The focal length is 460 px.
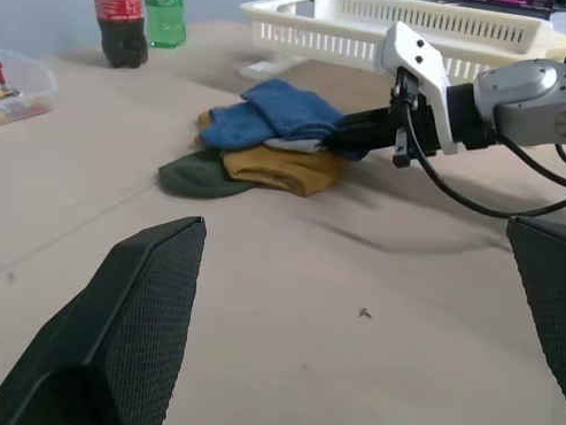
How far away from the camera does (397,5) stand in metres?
0.67

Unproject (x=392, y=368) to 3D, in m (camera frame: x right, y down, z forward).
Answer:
(0.055, 0.079, 0.225)

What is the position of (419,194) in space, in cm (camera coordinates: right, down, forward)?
(11.5, -1.4, 36.9)

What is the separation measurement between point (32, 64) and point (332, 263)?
0.42 m

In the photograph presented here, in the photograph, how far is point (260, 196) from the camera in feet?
1.21

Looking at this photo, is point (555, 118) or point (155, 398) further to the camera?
point (555, 118)

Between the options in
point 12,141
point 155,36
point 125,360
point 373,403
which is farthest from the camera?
point 155,36

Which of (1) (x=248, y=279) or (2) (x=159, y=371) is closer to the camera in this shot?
(2) (x=159, y=371)

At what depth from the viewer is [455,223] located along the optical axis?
33.3 cm

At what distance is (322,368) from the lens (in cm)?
22.7

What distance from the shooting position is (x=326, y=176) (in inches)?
15.06

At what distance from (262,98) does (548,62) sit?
0.26 meters

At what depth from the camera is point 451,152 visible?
331 mm

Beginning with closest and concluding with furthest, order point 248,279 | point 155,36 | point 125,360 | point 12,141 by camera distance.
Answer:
point 125,360 → point 248,279 → point 12,141 → point 155,36

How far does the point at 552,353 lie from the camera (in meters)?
0.08

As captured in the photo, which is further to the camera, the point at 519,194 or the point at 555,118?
the point at 519,194

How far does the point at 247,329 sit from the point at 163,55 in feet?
1.86

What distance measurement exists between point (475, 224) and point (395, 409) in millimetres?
177

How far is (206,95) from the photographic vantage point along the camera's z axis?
0.56m

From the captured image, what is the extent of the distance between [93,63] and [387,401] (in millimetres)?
630

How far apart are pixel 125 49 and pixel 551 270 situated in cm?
64.8

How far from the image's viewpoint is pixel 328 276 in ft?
0.94

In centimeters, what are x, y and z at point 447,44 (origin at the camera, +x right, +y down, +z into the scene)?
(15.7, -16.1, 41.5)
